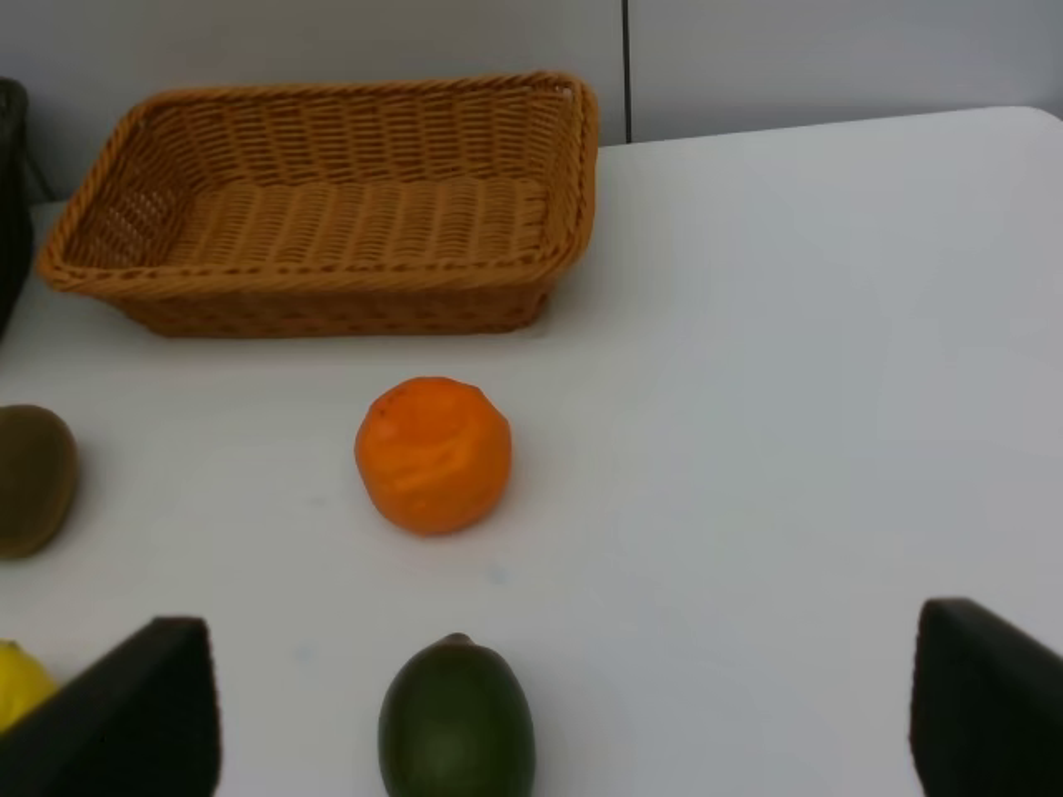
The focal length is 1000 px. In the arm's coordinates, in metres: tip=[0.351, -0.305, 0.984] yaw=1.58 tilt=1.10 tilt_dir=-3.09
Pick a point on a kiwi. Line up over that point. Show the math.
Kiwi: at (30, 479)
Where the gripper would land: below the image
Offset right in the image ≈ -0.255 m
Offset up in the image ≈ 0.223 m
Image right, in the arm's axes = (cos(yaw), sin(yaw)) = (cos(1.58), sin(1.58)) = (-0.009, 1.000)
Image up, in the arm's axes = (-sin(yaw), cos(yaw)) = (-1.000, -0.009)
Move = offset right * image right + offset up * image up = -0.255 * (-0.009, 1.000) + 0.223 * (-1.000, -0.009) = (-0.221, -0.257) m
Goal = tip + move = (0.351, -0.305) + (-0.221, -0.257) = (0.130, -0.562) m
Length of the move = sqrt((-0.221)^2 + (-0.257)^2) = 0.339 m
Lined up before moving (within 0.02 m)? 0.339 >= 0.02, so no
